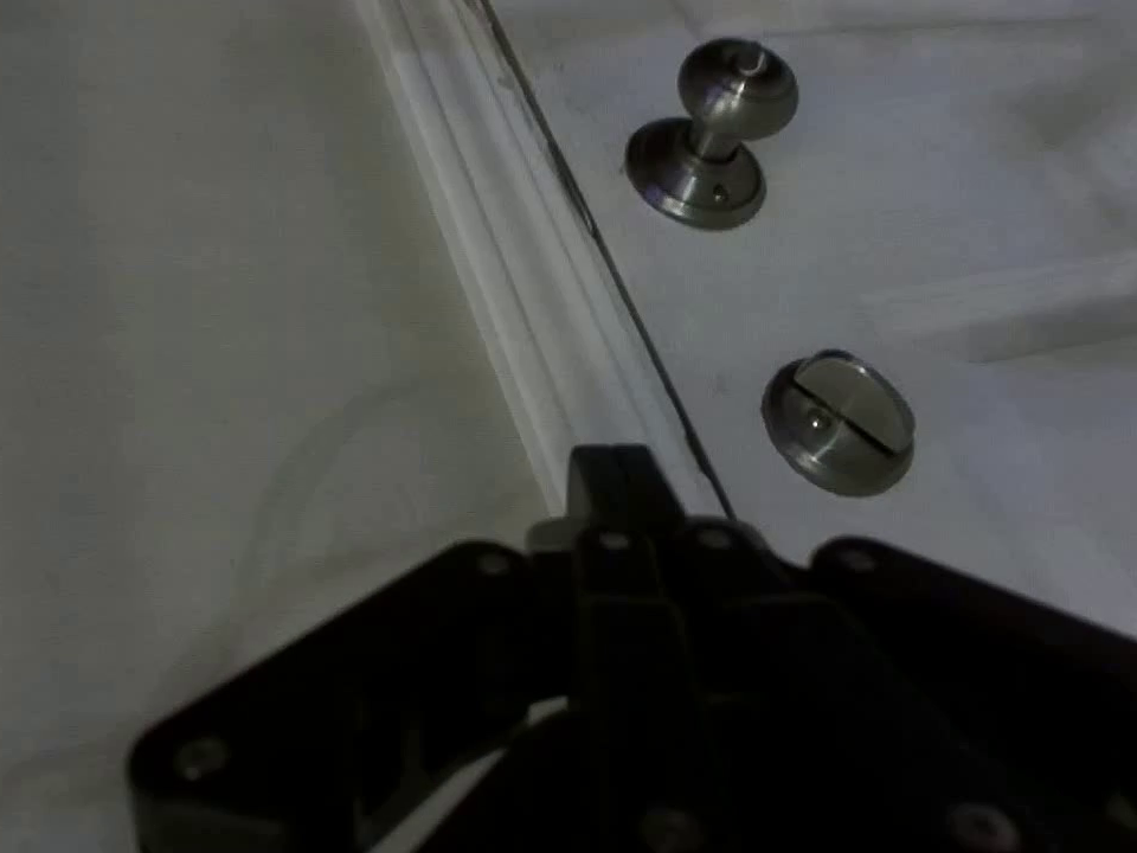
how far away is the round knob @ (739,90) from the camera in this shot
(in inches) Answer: 14.1
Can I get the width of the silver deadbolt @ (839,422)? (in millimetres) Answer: 63
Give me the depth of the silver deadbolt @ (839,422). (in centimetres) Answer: 34.7
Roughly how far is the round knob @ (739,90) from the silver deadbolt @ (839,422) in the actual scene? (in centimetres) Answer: 14.2
